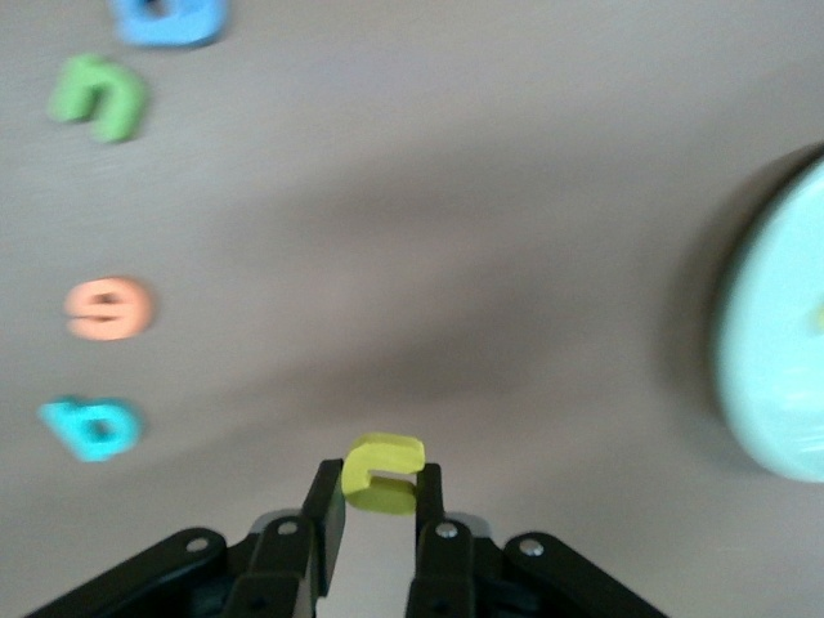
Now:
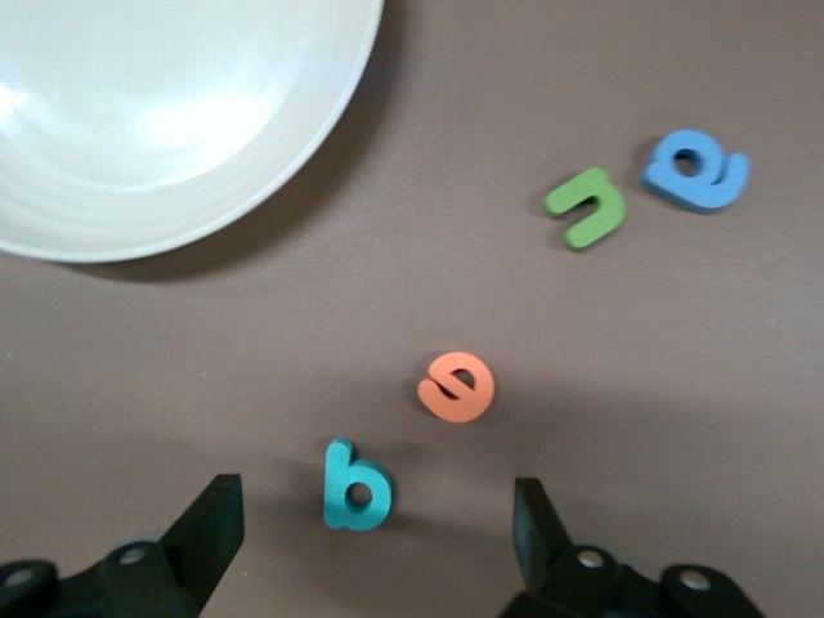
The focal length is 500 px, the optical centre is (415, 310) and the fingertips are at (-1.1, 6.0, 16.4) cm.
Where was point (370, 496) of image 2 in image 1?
[113, 423]
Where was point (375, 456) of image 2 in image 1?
[89, 395]
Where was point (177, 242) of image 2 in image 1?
out of view
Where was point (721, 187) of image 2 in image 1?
[197, 14]
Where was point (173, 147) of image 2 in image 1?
out of view
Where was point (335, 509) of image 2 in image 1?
[86, 447]
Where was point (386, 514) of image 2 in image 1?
[140, 428]
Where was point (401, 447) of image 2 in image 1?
[100, 376]
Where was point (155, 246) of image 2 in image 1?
out of view
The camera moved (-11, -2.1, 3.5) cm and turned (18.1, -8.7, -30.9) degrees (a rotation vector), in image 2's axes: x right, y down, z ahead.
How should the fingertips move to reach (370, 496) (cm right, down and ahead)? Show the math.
Match in image 1: (113, 423)
Lens distortion: small
Corrected for the turn = (113, 423) rotated by (-18.1, 8.7, 30.9) degrees = (134, 422)
Shift in x = 134 − 370 = -236 px
Pixels from centre = 134 − 415 = -281 px
Depth = (focal length × move right − pixels from centre × move ahead) / shift = (500 × (-11) − (-281) × 3.5) / (-236) = (-5500 − (-983.5)) / (-236) = -4516.5 / (-236) = 19.1 cm
Right of the camera = (x − centre x) × depth / focal length = (370 − 415) × 19.1 / 500 = -1.7 cm
Down from the camera = (y − centre y) × depth / focal length = (496 − 310) × 19.1 / 500 = 7.1 cm
Offset = (right, down, depth) − fingertips = (-1.7, 7.1, 19.1) − (-1.1, 6.0, 16.4) = (-0.6, 1.1, 2.7) cm
Between the fingers? no
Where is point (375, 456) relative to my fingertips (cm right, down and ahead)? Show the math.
Match in image 1: (89, 395)
Lens distortion: small
Corrected for the turn = (89, 395) rotated by (-18.1, 8.7, 30.9) degrees = (135, 386)
Shift in x = 135 − 375 = -240 px
Pixels from centre = 135 − 415 = -280 px
Depth = (focal length × move right − pixels from centre × move ahead) / shift = (500 × (-11) − (-280) × 3.5) / (-240) = (-5500 − (-980)) / (-240) = -4520 / (-240) = 18.8 cm
Right of the camera = (x − centre x) × depth / focal length = (375 − 415) × 18.8 / 500 = -1.5 cm
Down from the camera = (y − centre y) × depth / focal length = (456 − 310) × 18.8 / 500 = 5.5 cm
Offset = (right, down, depth) − fingertips = (-1.5, 5.5, 18.8) − (-1.1, 6.0, 16.4) = (-0.4, -0.5, 2.4) cm
Between the fingers? no
